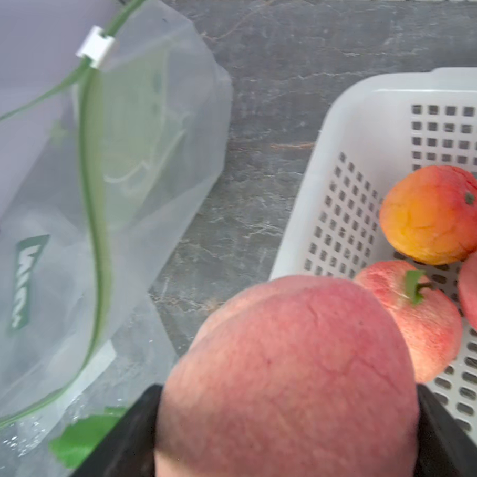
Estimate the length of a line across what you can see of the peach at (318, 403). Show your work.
Real size ≈ 5.8 cm
Edge pixels: (161, 403), (417, 403)
Size in pixels = 417 - 161 = 256 px
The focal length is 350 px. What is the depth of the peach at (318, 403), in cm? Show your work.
Depth = focal length · real size / size in pixels = 350 · 5.8 / 256 = 7.9 cm
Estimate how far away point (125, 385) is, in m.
0.354
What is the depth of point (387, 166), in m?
0.282
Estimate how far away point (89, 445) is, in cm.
10.6
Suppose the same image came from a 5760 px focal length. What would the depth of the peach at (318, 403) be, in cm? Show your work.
Depth = focal length · real size / size in pixels = 5760 · 5.8 / 256 = 130.5 cm
